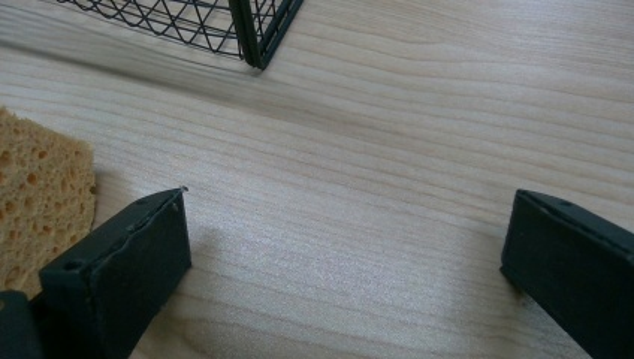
### What is the true 3D distance from the point at [82, 48] to the point at [341, 316]?
A) 5 cm
B) 7 cm
C) 10 cm
D) 15 cm
D) 15 cm

### What is the true 3D distance from the point at [171, 192] to the point at [45, 86]?
A) 21 cm
B) 10 cm
C) 2 cm
D) 5 cm
B) 10 cm

### What is the true 3D distance from the point at [192, 222] to the point at [558, 322]?
A) 17 cm
B) 10 cm
C) 30 cm
B) 10 cm

### Which is further off, the point at [181, 15] or the point at [192, 222]?
A) the point at [181, 15]
B) the point at [192, 222]
A) the point at [181, 15]

### Work out how much farther the point at [45, 86] lies from the camera than the point at [341, 316] does.
A) 4 cm
B) 2 cm
A) 4 cm

### Find the depth of the point at [82, 48].
A) 9 cm
B) 20 cm
C) 30 cm
D) 14 cm
D) 14 cm

